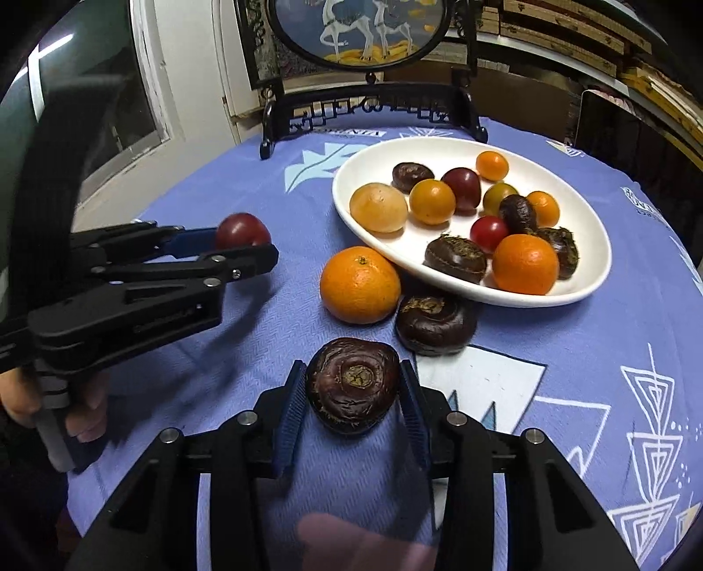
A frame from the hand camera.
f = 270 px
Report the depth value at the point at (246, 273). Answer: 5.4 in
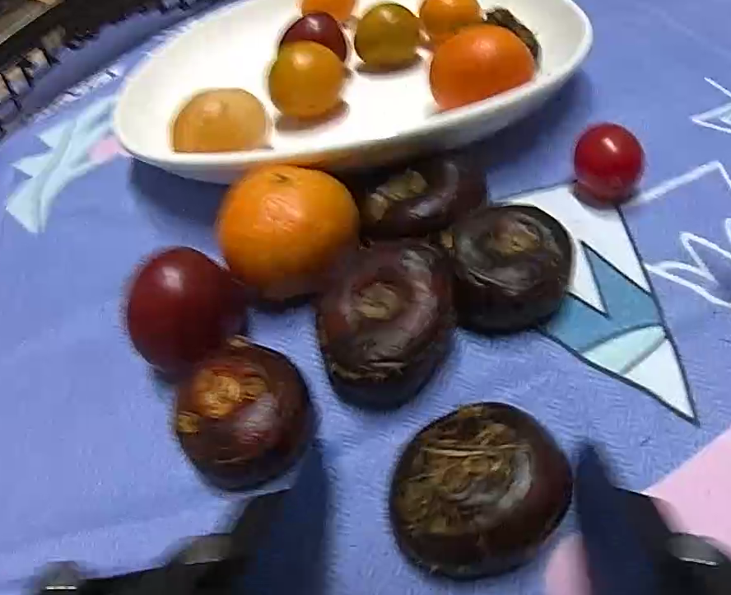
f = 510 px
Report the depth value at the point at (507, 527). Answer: 3.7 in
